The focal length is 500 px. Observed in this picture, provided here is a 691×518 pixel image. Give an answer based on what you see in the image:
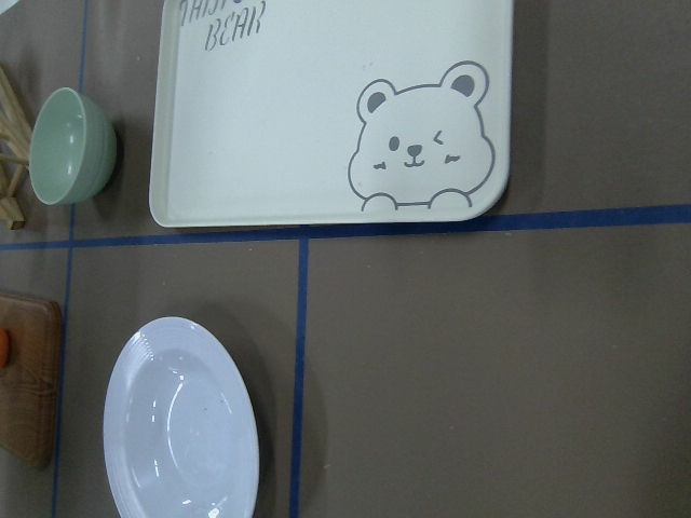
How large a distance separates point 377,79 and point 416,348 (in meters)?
0.200

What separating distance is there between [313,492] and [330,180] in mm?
244

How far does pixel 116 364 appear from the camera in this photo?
0.497m

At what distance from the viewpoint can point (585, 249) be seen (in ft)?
0.942

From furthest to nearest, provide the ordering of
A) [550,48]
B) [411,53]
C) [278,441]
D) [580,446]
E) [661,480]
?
[278,441], [411,53], [550,48], [580,446], [661,480]

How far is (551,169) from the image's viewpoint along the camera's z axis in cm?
30.0

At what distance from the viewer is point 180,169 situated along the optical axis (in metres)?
0.497

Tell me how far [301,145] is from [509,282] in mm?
202

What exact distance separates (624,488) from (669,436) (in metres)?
0.038

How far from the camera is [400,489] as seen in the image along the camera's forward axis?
347 mm

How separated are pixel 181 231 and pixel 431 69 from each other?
0.286m

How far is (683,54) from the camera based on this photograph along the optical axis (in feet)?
0.869

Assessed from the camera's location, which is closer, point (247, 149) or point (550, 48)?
point (550, 48)

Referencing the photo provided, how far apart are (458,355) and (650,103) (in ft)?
0.607

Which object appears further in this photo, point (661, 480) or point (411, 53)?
point (411, 53)

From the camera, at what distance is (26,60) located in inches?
28.01

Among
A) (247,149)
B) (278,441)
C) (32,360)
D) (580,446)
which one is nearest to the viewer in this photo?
(580,446)

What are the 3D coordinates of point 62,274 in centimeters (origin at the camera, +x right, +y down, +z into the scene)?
(-35.6, 2.2, 62.4)

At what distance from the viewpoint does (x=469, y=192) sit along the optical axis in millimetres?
326

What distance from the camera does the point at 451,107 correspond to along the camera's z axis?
338mm

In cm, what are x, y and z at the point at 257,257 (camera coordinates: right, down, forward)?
(-7.7, 0.0, 43.5)

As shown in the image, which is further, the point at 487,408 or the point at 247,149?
the point at 247,149

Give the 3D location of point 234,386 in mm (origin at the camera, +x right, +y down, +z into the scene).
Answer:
(-88, 103, 394)
